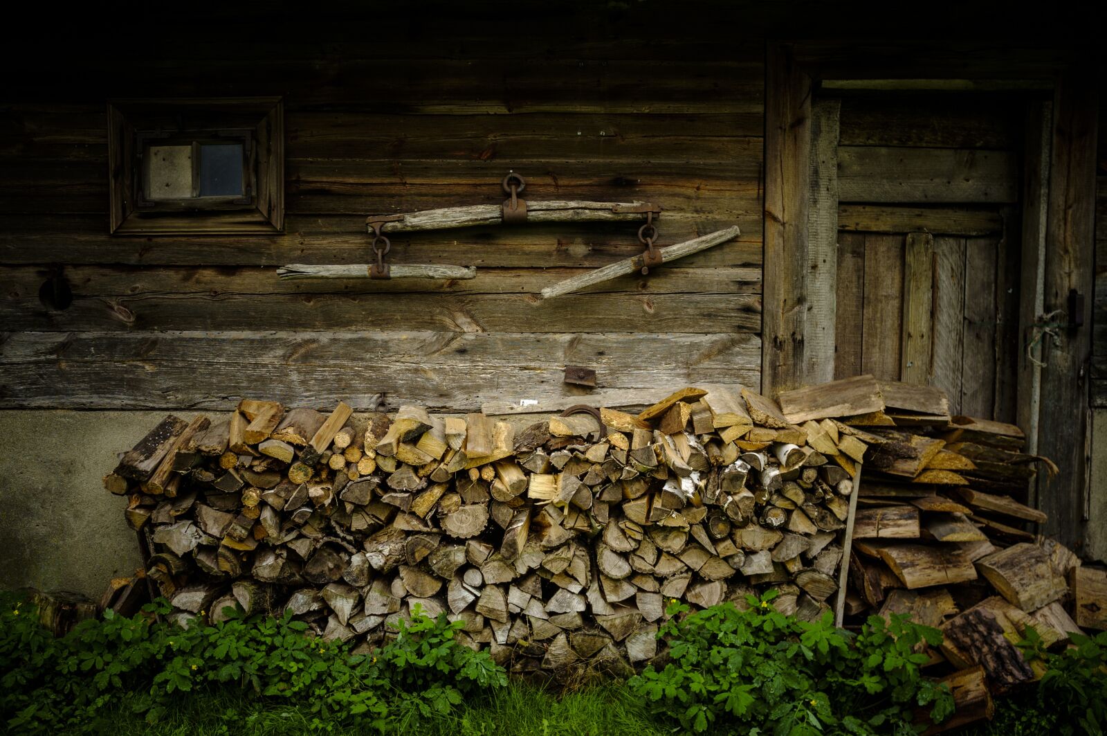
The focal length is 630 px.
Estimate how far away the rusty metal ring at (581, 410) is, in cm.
320.7
